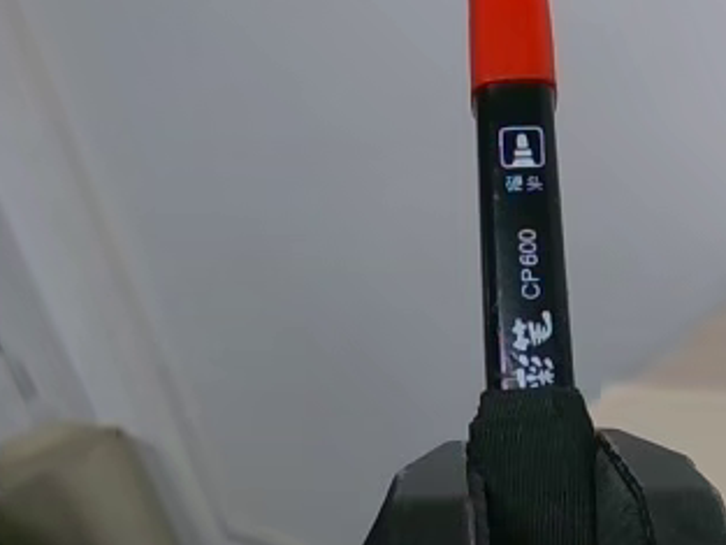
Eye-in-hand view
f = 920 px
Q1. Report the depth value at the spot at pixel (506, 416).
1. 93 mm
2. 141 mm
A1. 1

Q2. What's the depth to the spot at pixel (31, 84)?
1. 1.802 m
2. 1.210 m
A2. 2

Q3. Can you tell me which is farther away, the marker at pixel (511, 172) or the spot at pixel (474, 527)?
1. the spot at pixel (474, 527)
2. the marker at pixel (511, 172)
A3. 2

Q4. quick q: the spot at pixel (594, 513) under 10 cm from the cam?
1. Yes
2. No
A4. 1

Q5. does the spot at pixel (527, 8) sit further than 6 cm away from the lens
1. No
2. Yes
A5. 2

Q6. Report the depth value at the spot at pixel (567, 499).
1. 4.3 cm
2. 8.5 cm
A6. 2

